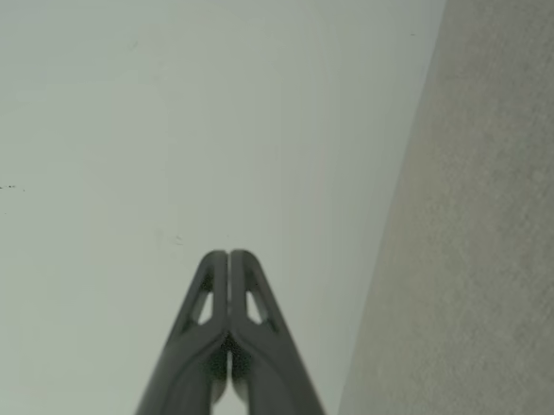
Of point 154,157 and point 56,339, the one nearer the lens is point 154,157.
The actual distance between point 154,157 and point 56,339 is close to 42.7 centimeters.
Point 168,159 lies at a distance from point 37,138 of about 17.6 centimeters.
Along the camera's viewing axis, point 168,159 is 61.4 centimeters out.
When point 75,330 and point 37,138 are compared by distance to the camera, the closer is point 37,138.
Between point 25,294 and point 250,104, the lens is nearest to point 250,104.
Between point 25,294 and point 250,104, the distance is 50.2 centimeters.
